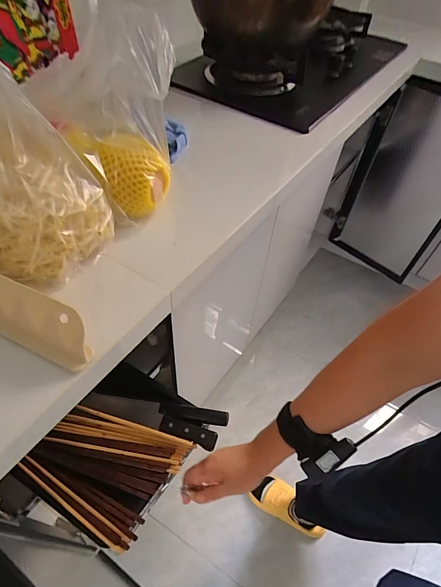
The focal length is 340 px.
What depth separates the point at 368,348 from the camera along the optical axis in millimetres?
358

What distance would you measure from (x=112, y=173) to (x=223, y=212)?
1.696ft

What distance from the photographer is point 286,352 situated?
4.734ft

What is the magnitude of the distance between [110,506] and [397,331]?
0.45 m

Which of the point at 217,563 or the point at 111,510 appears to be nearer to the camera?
the point at 111,510

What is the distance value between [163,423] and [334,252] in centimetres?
144.4

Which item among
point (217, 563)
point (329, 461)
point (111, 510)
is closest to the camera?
point (329, 461)

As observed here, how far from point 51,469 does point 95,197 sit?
1.349 feet

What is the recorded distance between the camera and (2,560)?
280 mm

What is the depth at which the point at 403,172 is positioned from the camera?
1894mm

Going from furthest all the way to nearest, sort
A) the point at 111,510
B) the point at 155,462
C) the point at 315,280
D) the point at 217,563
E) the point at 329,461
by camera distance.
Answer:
the point at 315,280, the point at 217,563, the point at 155,462, the point at 111,510, the point at 329,461

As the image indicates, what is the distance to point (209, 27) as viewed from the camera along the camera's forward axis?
85.7 cm

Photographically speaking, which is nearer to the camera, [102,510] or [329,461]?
[329,461]

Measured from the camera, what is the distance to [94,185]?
0.46m

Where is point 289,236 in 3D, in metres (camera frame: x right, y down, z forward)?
(0.331, -0.234, 1.710)

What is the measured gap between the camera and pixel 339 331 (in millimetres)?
1514

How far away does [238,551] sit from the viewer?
0.84m

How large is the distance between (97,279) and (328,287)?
54.44 inches

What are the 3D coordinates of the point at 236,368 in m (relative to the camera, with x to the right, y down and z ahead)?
(0.068, 0.323, 1.339)

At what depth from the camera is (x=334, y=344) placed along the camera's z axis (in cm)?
147.0

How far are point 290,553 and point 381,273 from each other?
1290 millimetres

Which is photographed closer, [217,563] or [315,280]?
[217,563]

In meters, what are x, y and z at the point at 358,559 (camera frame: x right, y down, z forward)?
(0.412, 0.790, 0.859)
